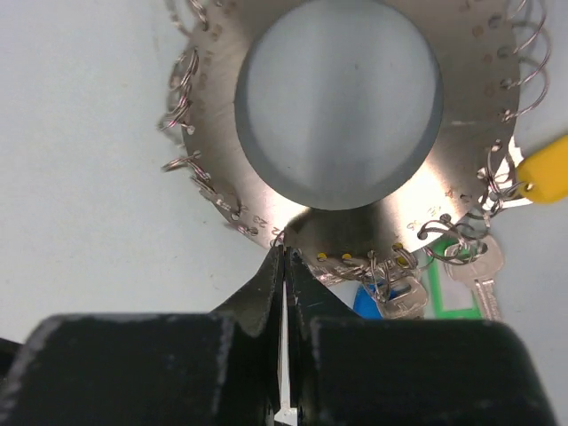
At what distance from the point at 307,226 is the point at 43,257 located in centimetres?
19.3

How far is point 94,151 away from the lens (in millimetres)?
200

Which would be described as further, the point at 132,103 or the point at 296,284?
the point at 132,103

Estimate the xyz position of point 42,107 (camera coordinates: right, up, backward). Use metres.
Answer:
(-0.143, 0.062, -0.200)

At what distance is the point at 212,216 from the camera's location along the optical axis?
19.4 cm

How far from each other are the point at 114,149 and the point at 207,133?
62 mm

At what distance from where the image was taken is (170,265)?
213 mm

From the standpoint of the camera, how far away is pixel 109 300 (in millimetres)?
236

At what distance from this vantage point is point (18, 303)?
0.262 m

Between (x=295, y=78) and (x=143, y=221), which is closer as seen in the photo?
(x=295, y=78)

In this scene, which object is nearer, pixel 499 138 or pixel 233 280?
pixel 499 138

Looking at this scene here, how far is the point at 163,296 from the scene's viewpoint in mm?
222

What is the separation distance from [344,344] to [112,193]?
8.17 inches

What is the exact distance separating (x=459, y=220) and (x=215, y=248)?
129 millimetres

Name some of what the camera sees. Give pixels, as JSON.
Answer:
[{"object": "keyring", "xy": [212, 150]}]

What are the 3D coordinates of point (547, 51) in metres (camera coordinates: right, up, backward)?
(0.100, 0.064, -0.133)

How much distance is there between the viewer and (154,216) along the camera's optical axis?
204 mm

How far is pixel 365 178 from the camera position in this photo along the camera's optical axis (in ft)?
0.544
